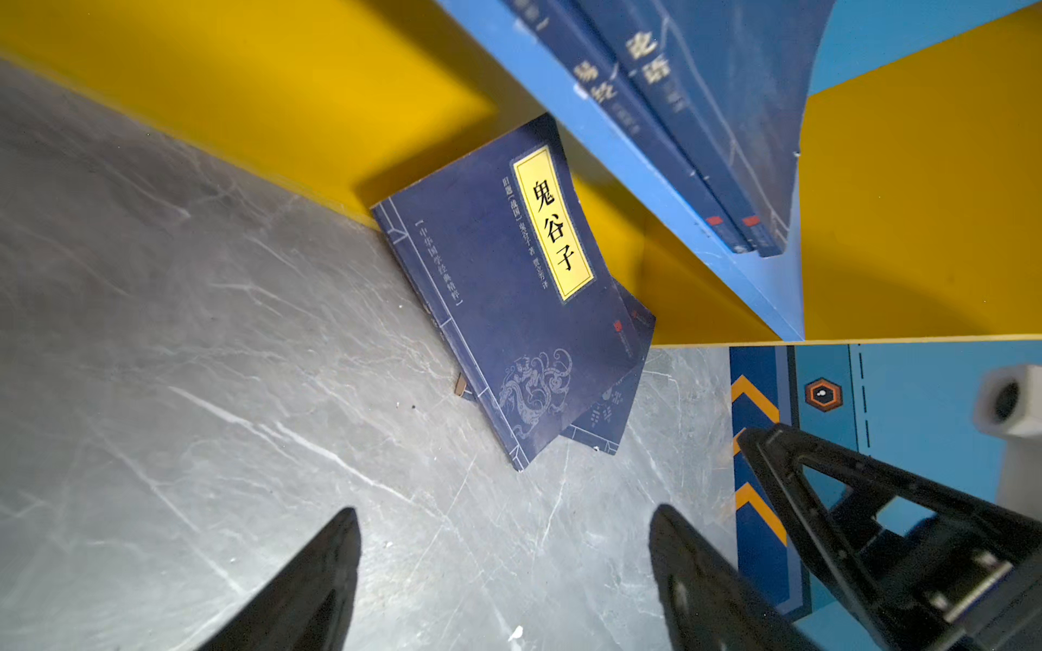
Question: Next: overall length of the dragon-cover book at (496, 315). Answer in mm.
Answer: 184 millimetres

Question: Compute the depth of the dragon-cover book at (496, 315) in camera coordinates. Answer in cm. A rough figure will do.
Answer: 23 centimetres

